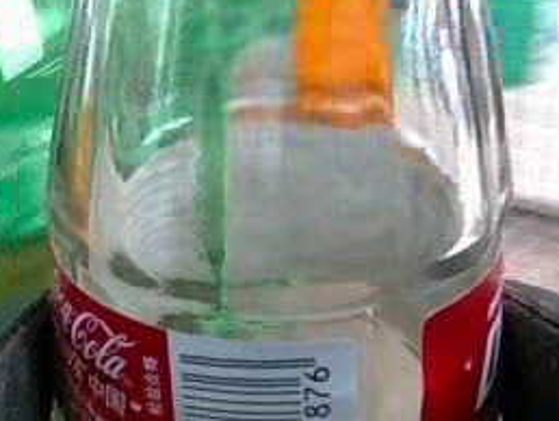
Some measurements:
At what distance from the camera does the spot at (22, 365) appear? Approx. 0.083 m.
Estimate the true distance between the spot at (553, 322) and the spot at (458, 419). Approx. 0.015 m.
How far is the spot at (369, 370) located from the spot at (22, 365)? Approx. 0.034 m.
